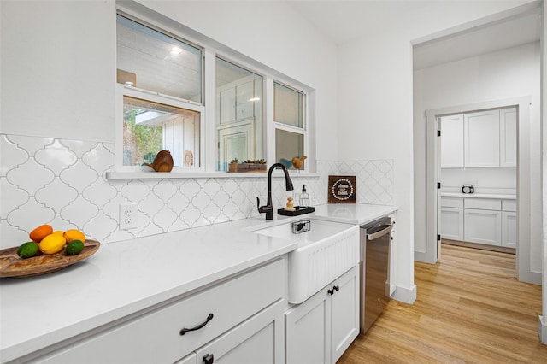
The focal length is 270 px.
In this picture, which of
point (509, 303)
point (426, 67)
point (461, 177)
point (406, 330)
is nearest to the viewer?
point (406, 330)

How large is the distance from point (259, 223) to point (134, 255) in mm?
827

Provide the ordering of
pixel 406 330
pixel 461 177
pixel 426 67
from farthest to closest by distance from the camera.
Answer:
1. pixel 461 177
2. pixel 426 67
3. pixel 406 330

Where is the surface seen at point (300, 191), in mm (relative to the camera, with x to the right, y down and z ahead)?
(254, 93, 2516)

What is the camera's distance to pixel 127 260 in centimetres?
100

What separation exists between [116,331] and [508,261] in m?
4.86

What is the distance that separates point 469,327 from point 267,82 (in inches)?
102

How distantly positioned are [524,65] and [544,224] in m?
2.26

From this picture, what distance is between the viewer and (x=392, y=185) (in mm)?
2664

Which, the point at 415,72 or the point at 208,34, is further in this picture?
the point at 415,72

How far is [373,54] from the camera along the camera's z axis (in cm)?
279

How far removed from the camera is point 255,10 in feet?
6.63

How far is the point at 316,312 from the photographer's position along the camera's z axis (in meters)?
1.43

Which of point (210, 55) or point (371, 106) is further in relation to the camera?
point (371, 106)

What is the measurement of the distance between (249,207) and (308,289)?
33.3 inches

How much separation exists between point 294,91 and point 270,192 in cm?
127

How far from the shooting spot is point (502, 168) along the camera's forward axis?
462 cm

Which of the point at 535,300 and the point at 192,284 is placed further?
the point at 535,300

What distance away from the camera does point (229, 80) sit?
6.57 feet

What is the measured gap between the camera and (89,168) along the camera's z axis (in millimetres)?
1197

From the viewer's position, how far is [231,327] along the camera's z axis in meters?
0.94

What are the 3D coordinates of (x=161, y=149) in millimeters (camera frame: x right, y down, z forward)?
(-653, -191, 1551)

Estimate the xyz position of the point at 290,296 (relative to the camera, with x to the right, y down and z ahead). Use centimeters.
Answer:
(8, 53, 123)
